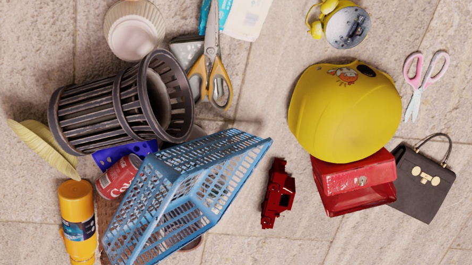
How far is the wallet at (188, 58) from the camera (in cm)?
93.5
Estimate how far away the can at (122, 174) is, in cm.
96.2
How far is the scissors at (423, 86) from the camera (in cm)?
101.3
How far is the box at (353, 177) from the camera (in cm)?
105.5
